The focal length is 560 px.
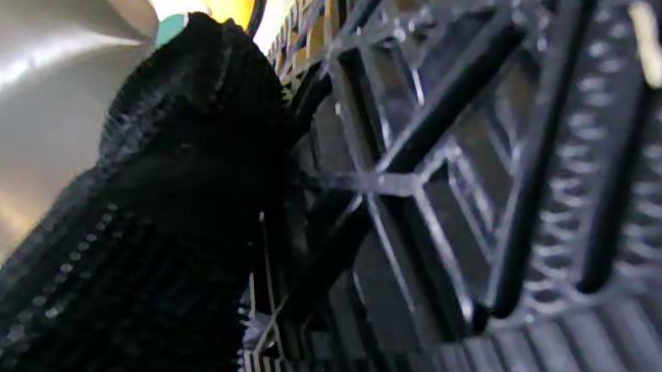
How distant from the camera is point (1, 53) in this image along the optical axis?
54.1 centimetres

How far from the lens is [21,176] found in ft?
1.675

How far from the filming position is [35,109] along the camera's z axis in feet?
1.740

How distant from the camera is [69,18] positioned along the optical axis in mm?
557

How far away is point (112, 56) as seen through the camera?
1.817 ft

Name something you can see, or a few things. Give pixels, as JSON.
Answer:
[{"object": "ribbed sole", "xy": [652, 179]}]

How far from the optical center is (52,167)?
515mm
